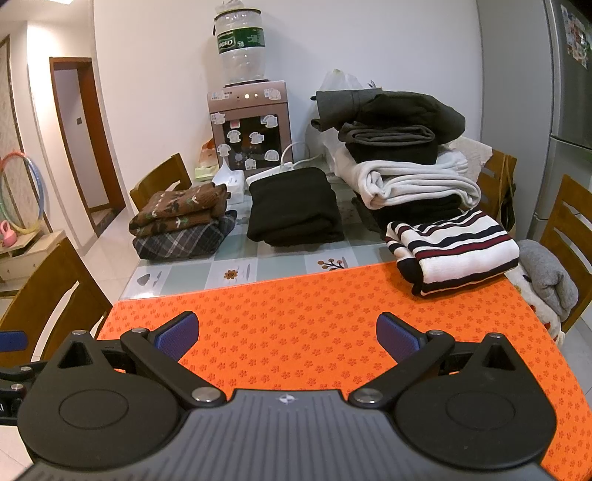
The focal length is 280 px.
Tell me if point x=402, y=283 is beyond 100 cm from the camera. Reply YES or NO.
NO
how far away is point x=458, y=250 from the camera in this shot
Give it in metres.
0.399 m
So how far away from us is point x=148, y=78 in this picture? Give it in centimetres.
92.5 cm
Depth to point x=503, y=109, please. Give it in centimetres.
92.2 cm
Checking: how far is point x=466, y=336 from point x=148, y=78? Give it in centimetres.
138.6 cm
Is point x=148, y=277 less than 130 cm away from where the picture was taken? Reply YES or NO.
YES
